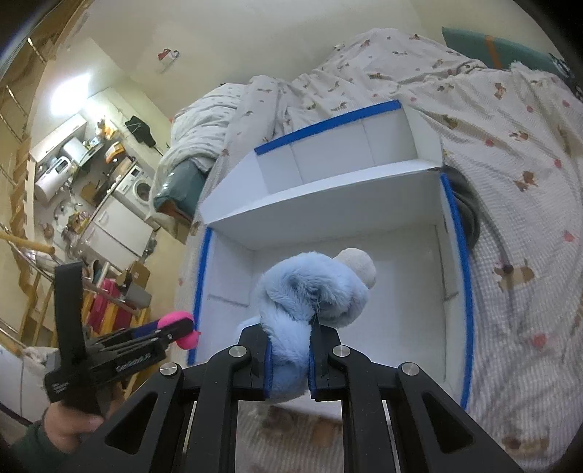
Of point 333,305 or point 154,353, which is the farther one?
point 154,353

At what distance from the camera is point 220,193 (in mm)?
380

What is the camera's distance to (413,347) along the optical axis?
0.236m

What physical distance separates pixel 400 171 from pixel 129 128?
11.585 ft

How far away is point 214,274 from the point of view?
34.0 cm

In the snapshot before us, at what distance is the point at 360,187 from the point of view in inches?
8.96

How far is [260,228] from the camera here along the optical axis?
0.341m

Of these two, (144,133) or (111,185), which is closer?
(111,185)

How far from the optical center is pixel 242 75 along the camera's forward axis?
1.183 m

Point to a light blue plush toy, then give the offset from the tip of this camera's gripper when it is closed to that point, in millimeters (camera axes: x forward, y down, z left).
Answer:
(313, 295), offset (-28, -17, -10)

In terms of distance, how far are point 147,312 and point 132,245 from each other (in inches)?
51.91

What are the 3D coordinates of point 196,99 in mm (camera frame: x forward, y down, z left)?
(1320, -1174, 717)

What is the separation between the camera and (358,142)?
38.8 cm

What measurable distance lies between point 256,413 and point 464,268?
13.33 inches

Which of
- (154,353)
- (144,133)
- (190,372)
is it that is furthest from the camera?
(144,133)

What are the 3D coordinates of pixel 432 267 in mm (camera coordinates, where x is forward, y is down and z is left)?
(257, 20, -191)

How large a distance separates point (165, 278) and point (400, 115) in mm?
2051

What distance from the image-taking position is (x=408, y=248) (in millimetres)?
285
